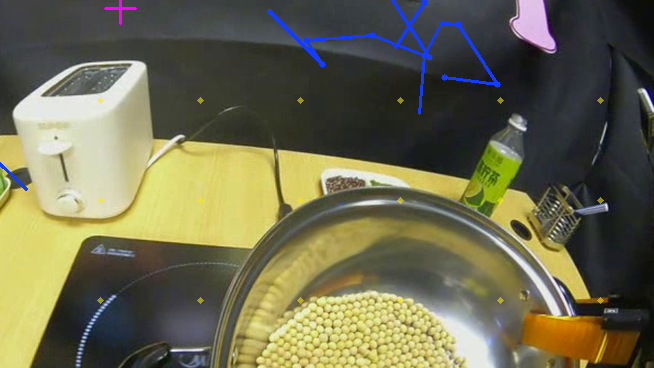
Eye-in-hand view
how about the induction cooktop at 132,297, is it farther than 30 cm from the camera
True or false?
false

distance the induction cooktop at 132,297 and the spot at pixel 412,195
The distance is about 21.9 cm.

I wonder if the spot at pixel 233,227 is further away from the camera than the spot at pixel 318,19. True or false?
false

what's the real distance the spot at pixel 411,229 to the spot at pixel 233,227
22.4 cm

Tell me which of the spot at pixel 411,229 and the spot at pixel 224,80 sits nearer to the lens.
The spot at pixel 411,229.

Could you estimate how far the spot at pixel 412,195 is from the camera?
It's 23.4 cm away.

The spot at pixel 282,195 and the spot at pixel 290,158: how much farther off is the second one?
Roughly 9.5 cm.

